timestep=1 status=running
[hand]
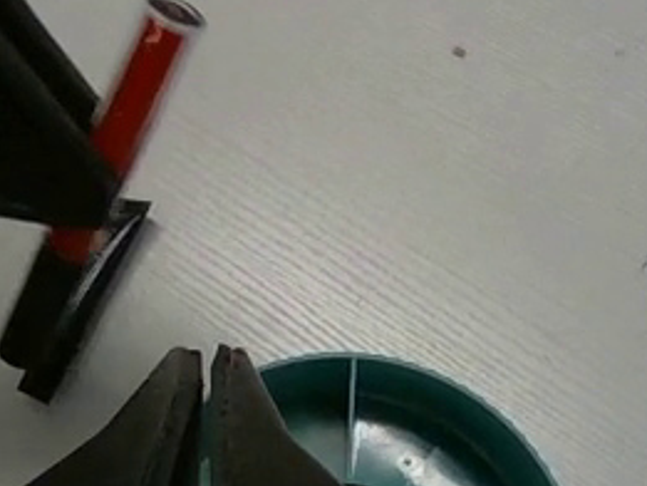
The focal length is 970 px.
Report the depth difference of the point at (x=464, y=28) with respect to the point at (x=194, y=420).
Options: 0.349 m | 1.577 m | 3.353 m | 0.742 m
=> 0.349 m
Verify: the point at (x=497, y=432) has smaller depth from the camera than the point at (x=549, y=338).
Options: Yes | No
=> Yes
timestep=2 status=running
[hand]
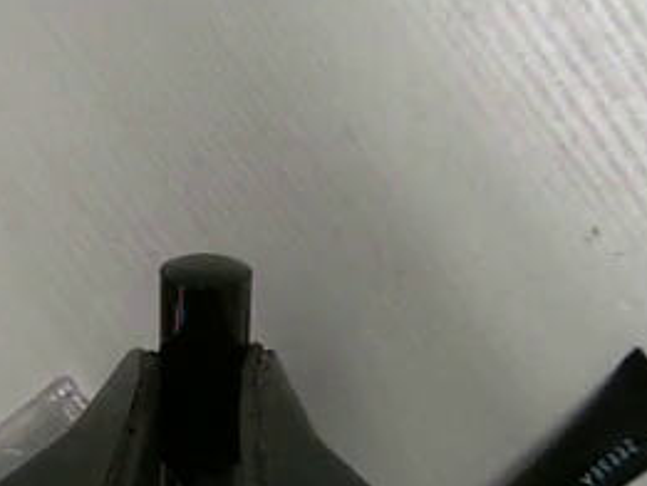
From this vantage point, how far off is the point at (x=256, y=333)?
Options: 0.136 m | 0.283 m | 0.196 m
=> 0.283 m
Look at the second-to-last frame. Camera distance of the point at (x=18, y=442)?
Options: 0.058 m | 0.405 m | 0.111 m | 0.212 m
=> 0.405 m
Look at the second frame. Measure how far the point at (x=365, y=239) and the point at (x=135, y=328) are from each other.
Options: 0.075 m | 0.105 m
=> 0.075 m
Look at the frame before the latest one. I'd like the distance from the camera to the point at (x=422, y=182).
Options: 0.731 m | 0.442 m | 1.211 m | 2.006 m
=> 0.442 m
